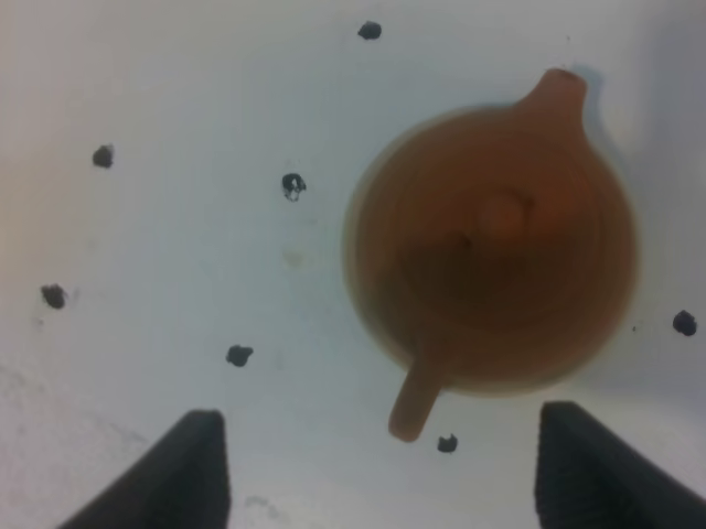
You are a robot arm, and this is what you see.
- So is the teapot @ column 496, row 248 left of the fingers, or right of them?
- right
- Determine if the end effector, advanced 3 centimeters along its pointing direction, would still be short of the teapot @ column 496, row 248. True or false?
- true
